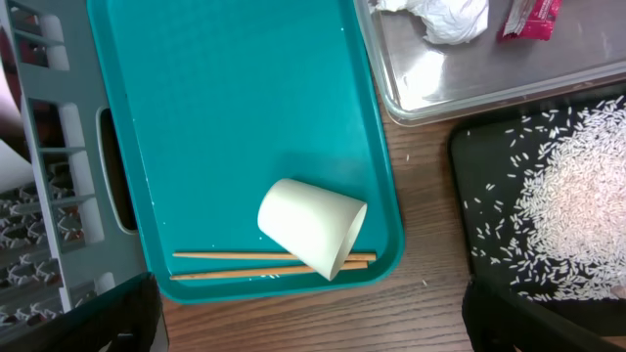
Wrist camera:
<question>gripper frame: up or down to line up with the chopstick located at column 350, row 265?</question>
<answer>down</answer>
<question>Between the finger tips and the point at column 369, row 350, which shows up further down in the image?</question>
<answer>the point at column 369, row 350</answer>
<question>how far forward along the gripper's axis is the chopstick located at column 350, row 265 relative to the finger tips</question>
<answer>approximately 0.184 meters</answer>
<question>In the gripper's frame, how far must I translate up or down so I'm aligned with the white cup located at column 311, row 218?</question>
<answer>down 0.074 meters</answer>
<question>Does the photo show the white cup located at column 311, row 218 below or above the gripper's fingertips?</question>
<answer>above</answer>
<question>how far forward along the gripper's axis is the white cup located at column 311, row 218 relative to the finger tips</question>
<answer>approximately 0.157 meters</answer>
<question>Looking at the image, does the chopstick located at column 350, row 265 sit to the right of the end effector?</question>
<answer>yes</answer>
